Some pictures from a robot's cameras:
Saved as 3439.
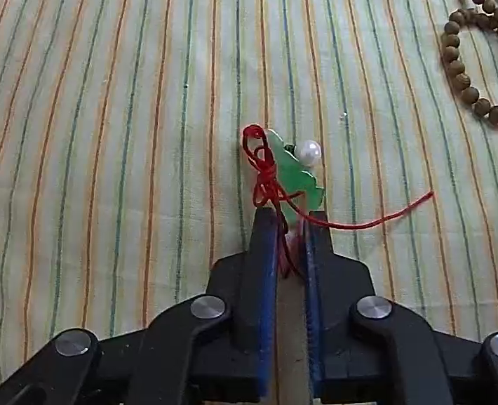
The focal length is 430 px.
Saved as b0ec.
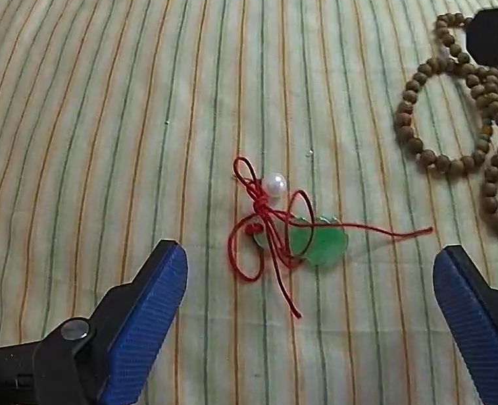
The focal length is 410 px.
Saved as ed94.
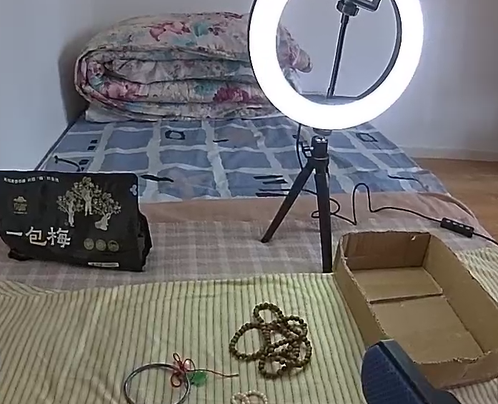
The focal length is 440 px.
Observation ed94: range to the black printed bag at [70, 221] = 60.3 centimeters
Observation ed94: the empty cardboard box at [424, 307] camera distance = 57.5 centimeters
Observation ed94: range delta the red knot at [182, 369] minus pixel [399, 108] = -155.1 centimeters
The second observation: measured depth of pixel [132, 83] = 15.6 centimeters
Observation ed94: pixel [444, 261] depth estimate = 61.4 centimeters
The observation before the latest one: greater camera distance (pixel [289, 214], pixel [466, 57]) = pixel [466, 57]
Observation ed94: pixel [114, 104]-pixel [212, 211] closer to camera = pixel [212, 211]
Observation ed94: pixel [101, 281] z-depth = 59.8 centimeters
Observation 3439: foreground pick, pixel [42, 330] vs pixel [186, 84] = pixel [42, 330]
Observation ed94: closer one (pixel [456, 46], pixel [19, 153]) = pixel [19, 153]
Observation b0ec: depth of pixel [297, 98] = 15.8 centimeters
